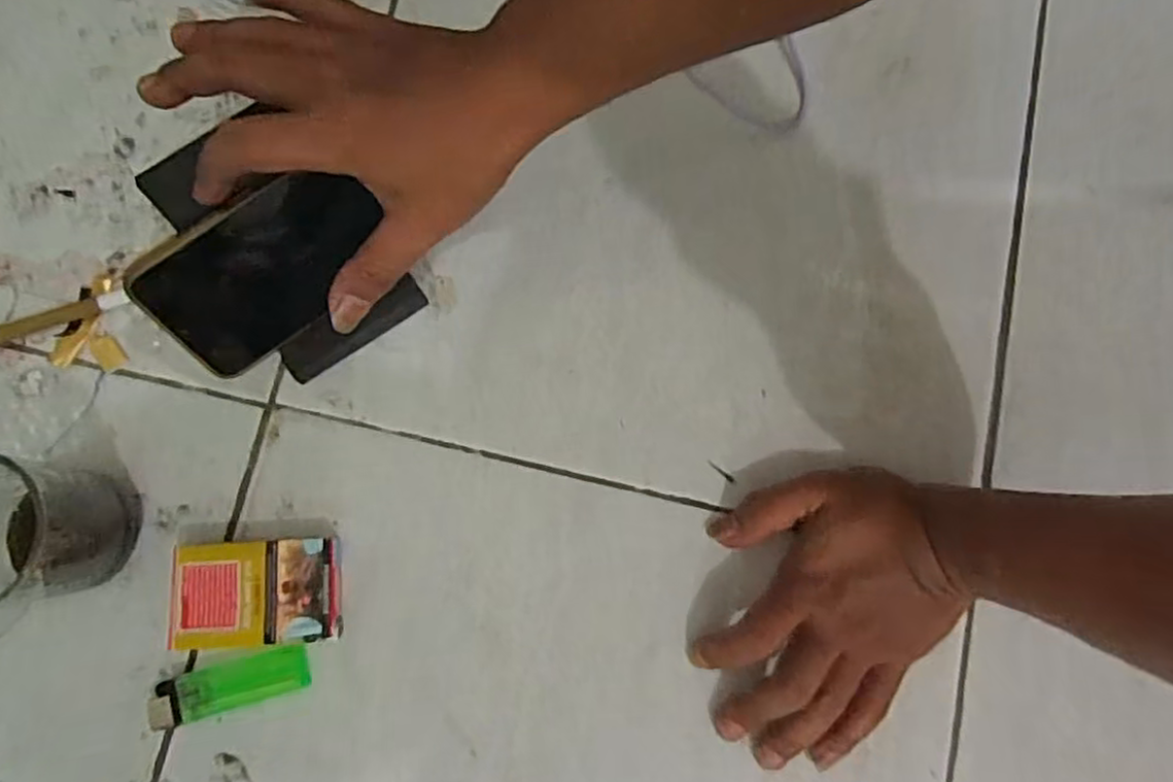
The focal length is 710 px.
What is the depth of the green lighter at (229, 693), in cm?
36.8
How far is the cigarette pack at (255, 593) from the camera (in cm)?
37.2
